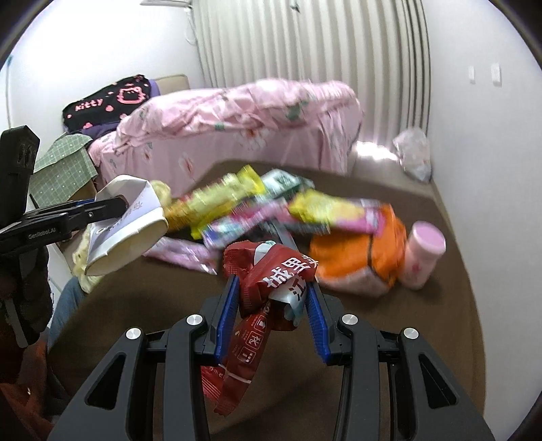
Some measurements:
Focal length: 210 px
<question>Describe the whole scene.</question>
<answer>A dark table holds a pile of colourful, shiny packets, and dark gripper fingers in the foreground are around a red one. Another black gripper reaches in from the left with a pale object. Behind the table are pink floral bedding, pale curtains and white walls.</answer>
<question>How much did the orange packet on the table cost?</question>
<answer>I can't tell its price from the photo.</answer>
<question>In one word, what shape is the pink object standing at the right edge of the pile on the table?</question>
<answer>Cylindrical</answer>
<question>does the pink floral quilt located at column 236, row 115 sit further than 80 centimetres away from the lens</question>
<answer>nope</answer>
